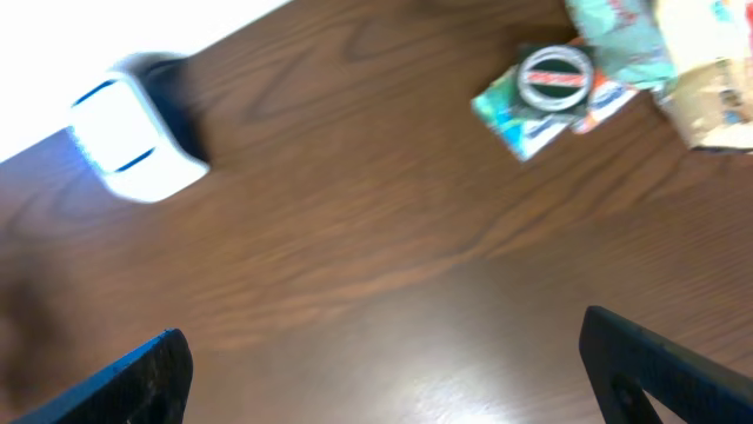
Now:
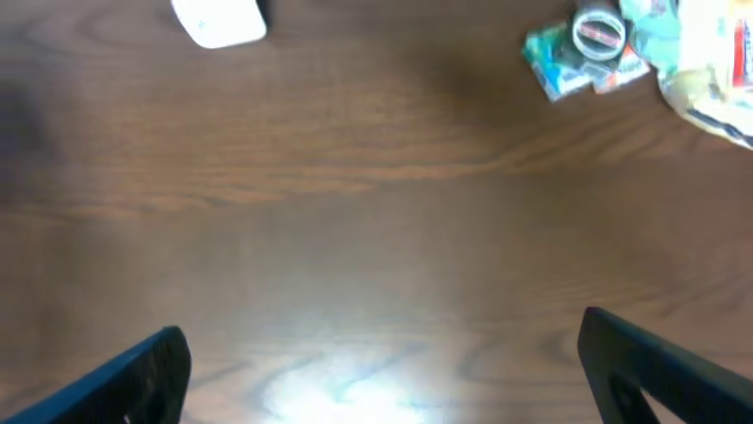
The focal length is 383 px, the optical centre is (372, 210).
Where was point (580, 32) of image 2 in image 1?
[531, 81]
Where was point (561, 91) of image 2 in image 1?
[529, 150]
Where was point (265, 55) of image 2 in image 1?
[213, 192]
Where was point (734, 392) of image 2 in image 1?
on the gripper
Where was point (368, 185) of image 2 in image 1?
[347, 304]
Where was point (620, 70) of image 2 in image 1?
[597, 105]
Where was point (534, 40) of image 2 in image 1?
[482, 100]
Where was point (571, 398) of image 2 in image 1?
out of view
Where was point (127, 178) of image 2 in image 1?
[126, 347]
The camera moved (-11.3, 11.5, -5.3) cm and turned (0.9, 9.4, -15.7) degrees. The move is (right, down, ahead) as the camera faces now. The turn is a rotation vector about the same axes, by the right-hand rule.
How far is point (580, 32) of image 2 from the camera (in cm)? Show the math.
Match in image 1: (531, 81)
Lens distortion: small
Corrected for the turn = (531, 81) rotated by (-0.9, -9.4, 15.7) degrees = (487, 131)
Shift in y = 131 - 32 = 99 px
Pixels from centre = 131 - 210 = -79 px
Depth = (focal length · move down - pixels from centre · move ahead) / shift = (383 · 11.5 - (-79) · (-5.3)) / 99 = (4404.5 - 418.7) / 99 = 3985.8 / 99 = 40.3 cm
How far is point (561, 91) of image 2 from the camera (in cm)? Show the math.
Match in image 1: (529, 150)
Lens distortion: small
Corrected for the turn = (529, 150) rotated by (-0.9, -9.4, 15.7) degrees = (469, 193)
Shift in y = 193 - 91 = 102 px
Pixels from centre = 193 - 210 = -17 px
Depth = (focal length · move down - pixels from centre · move ahead) / shift = (383 · 11.5 - (-17) · (-5.3)) / 102 = (4404.5 - 90.1) / 102 = 4314.4 / 102 = 42.3 cm
